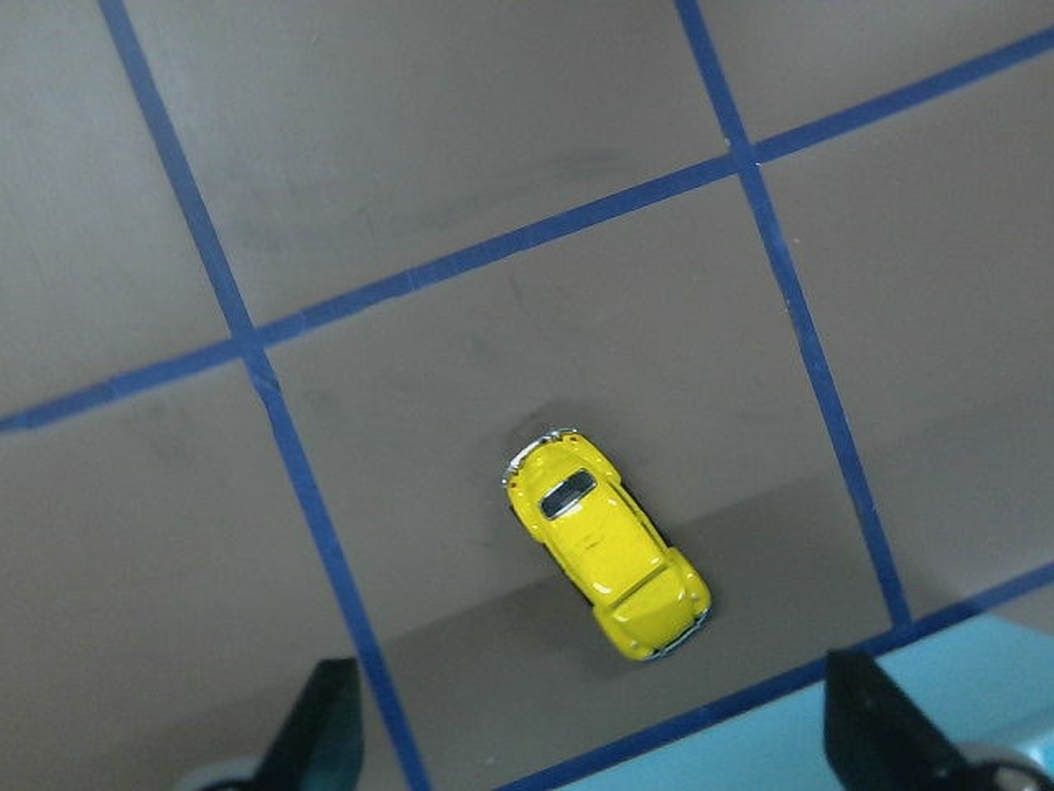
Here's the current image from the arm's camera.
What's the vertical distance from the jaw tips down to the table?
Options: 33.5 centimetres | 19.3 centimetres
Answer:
19.3 centimetres
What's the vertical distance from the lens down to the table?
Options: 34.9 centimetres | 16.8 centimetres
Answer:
34.9 centimetres
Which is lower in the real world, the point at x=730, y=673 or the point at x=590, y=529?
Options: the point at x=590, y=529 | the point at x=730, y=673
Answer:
the point at x=730, y=673
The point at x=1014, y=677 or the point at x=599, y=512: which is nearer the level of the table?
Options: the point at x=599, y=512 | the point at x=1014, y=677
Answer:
the point at x=599, y=512
